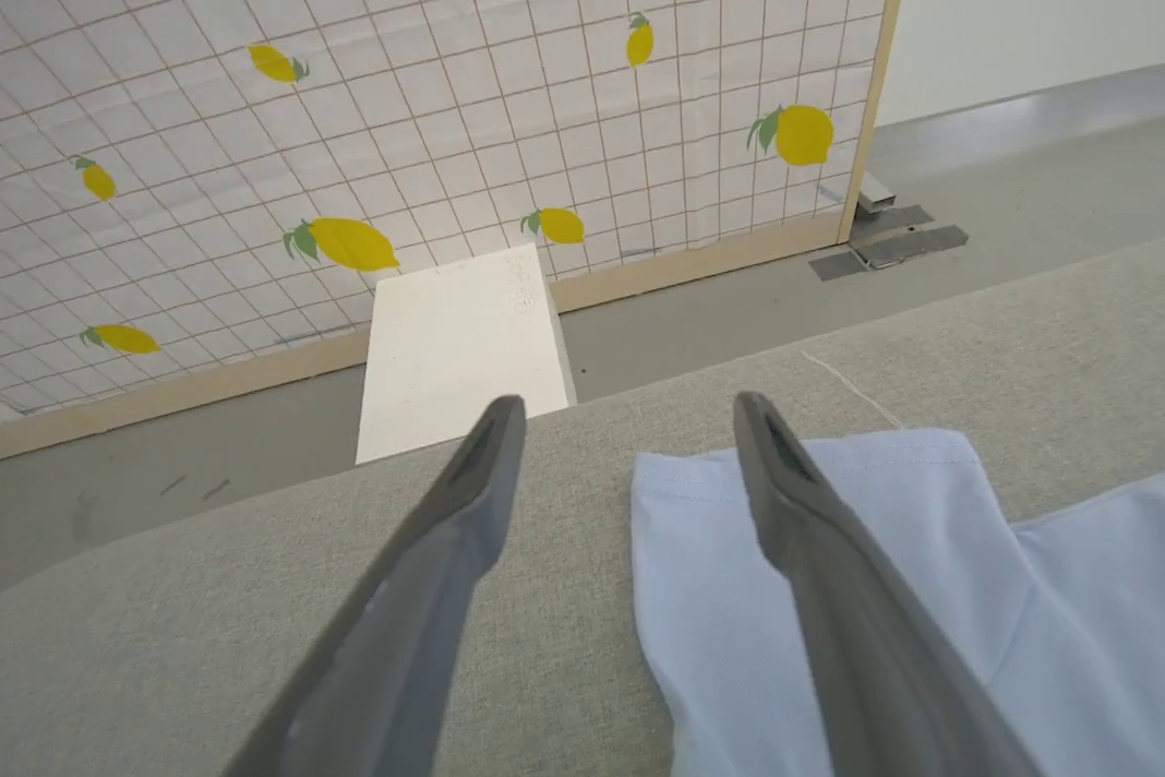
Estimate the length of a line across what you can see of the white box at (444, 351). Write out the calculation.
Actual span ≈ 23.7 cm
Endpoints: (365, 373), (558, 321)
Span in the image = sqrt((558 - 365)^2 + (373 - 321)^2) = 200 px
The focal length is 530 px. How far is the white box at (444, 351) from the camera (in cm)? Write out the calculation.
Distance = focal length * actual span / span in the image = 530 * 23.7 / 200 = 62.8 cm
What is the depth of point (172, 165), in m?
0.556
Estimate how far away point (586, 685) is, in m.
0.183
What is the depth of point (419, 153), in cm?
60.8
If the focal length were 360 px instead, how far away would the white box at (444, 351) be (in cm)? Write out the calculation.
Distance = focal length * actual span / span in the image = 360 * 23.7 / 200 = 42.7 cm
